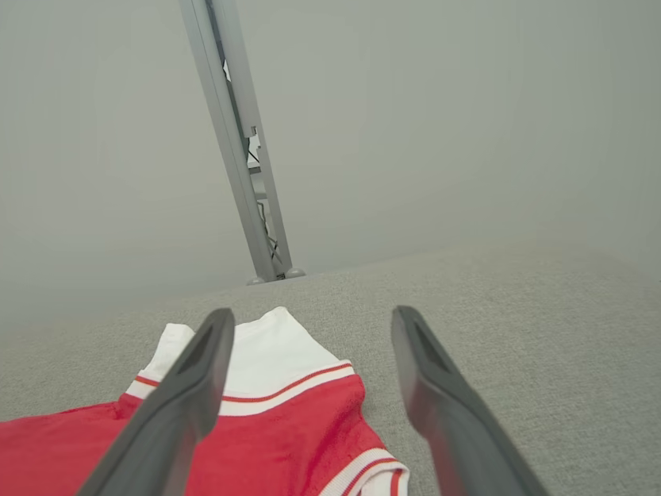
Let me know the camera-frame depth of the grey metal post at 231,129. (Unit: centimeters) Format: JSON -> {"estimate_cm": 63.5}
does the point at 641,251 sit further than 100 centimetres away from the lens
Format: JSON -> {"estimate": false}
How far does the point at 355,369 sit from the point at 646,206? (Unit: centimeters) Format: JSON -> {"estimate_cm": 75.8}
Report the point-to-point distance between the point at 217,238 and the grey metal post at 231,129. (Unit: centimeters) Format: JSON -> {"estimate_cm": 19.1}
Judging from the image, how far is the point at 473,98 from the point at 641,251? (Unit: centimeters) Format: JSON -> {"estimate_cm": 47.1}
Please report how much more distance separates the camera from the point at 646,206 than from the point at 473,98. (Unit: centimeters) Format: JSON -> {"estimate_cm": 10.3}
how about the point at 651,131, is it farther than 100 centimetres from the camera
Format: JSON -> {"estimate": false}
